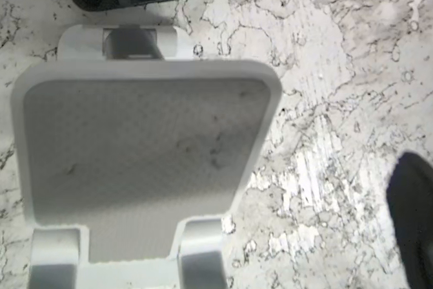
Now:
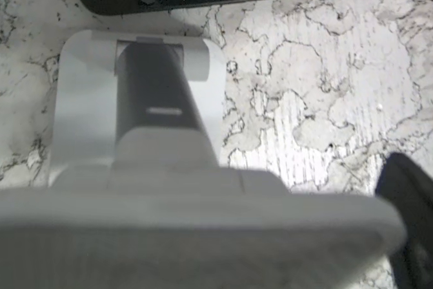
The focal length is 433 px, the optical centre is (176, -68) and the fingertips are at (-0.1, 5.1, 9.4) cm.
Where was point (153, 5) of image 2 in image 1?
[131, 1]
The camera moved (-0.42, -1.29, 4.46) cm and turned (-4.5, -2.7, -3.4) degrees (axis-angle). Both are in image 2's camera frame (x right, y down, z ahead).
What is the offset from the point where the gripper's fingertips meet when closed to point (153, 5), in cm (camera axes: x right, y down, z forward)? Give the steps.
Same point in image 1: (131, 1)
Lens distortion: small
Corrected for the turn = (131, 1) rotated by (4.5, 2.7, 3.4) degrees = (149, -36)
Parallax in y = -36 - 5 = -41 px
Pixels from centre = -36 - (-68) = 32 px
Depth = (focal length × move down - pixels from centre × move ahead) / parallax = (433 × (-1.29) - 32 × 4.46) / (-41) = (-558.57 - 142.72) / (-41) = -701.29 / (-41) = 17.1 cm
Right of the camera ≈ -0.9 cm
Down from the camera ≈ 2.7 cm
From the fingertips = (right, down, depth) - fingertips = (-0.9, 2.7, 17.1) - (-0.1, 5.1, 9.4) = (-0.8, -2.4, 7.7) cm
Between the fingers? no
